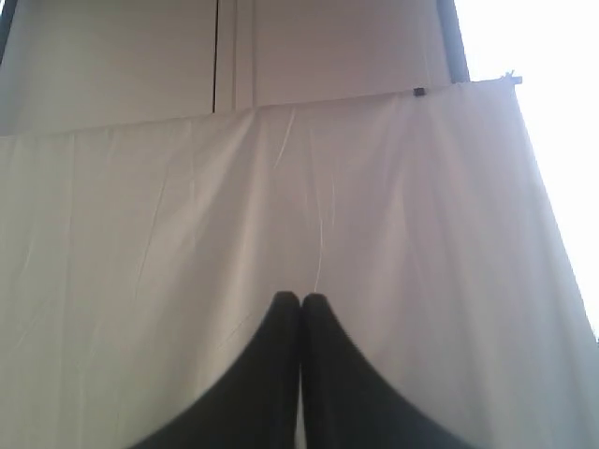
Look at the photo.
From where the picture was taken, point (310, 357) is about 3 in away.
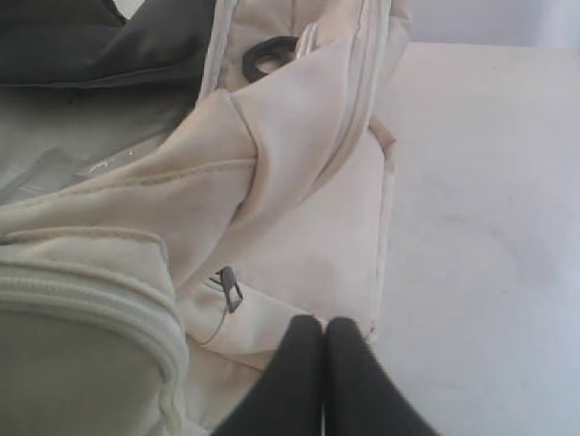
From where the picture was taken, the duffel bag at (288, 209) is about 8 in away.
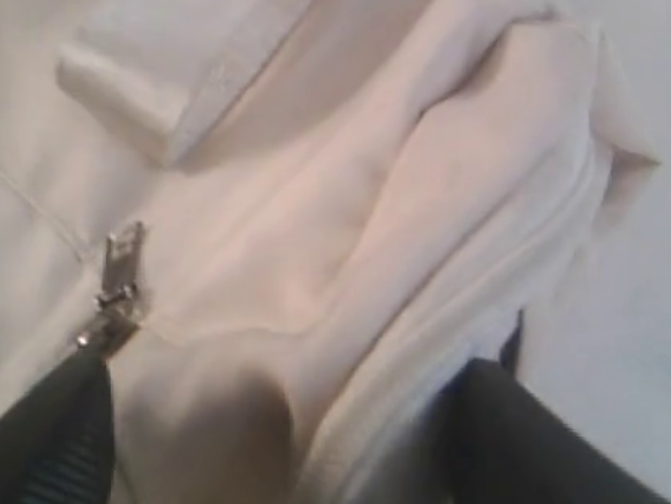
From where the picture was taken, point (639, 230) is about 12 in away.
